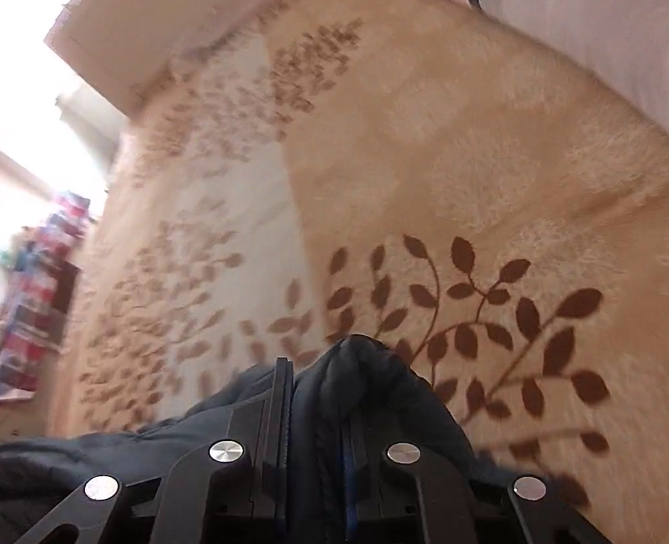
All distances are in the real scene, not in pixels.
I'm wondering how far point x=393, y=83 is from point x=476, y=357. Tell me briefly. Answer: It comes to 35.1 cm.
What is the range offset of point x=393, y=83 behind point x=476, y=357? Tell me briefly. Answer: I'd say 20.5 cm.
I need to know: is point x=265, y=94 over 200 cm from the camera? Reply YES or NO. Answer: NO
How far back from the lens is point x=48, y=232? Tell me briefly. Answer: Point x=48, y=232 sits about 158.8 cm away.
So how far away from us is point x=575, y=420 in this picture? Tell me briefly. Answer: 19.8 cm.
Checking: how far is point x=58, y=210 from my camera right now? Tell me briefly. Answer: Roughly 169.3 cm.
